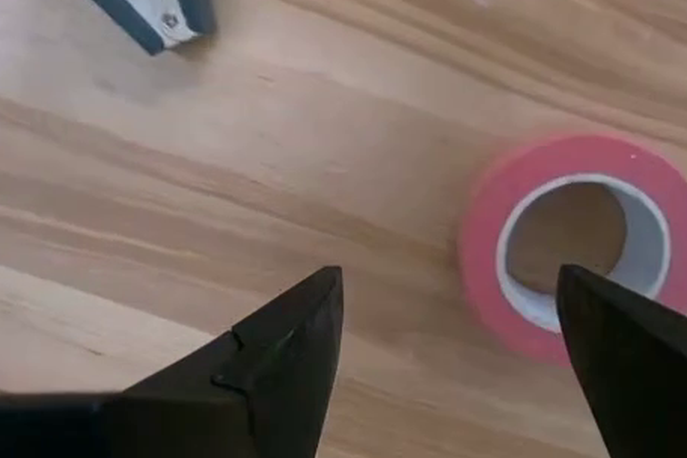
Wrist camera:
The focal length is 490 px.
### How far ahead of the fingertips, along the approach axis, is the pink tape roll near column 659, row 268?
approx. 1.6 cm

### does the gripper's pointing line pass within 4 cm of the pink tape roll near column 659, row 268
no

